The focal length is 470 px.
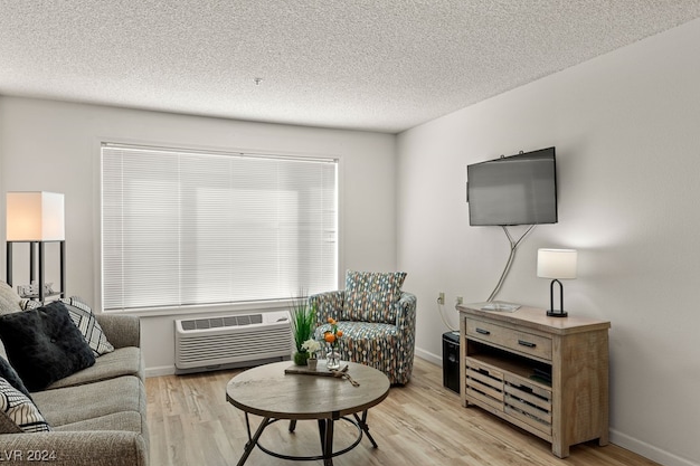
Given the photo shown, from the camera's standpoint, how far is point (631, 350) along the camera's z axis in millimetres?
2840

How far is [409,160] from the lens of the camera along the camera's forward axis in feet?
16.9

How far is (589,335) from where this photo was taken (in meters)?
2.80

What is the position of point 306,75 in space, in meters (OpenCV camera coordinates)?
(-0.31, -1.15, 3.39)

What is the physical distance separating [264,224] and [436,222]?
69.6 inches

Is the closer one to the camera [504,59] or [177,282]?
[504,59]

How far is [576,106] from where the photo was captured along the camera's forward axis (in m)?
3.20

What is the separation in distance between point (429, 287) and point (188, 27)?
10.7 feet

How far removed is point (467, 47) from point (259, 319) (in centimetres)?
316

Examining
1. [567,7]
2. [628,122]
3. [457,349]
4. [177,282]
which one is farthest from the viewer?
[177,282]

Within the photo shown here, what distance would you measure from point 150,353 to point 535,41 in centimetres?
403

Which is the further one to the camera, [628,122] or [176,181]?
[176,181]

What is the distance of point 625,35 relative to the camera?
2715mm

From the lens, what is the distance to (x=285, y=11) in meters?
2.40

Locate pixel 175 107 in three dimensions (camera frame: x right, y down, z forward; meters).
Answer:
(-1.58, -1.13, 4.21)

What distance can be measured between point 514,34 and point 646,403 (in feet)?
7.57

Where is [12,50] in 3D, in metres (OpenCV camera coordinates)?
(-2.09, -1.13, 2.89)

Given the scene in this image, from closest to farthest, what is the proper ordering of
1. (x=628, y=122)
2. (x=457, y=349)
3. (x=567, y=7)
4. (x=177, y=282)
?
(x=567, y=7) < (x=628, y=122) < (x=457, y=349) < (x=177, y=282)

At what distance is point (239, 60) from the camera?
3084mm

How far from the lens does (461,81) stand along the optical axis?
3523 millimetres

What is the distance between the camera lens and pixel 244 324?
15.0ft

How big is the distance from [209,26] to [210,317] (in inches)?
112

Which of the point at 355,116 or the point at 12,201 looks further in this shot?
the point at 355,116
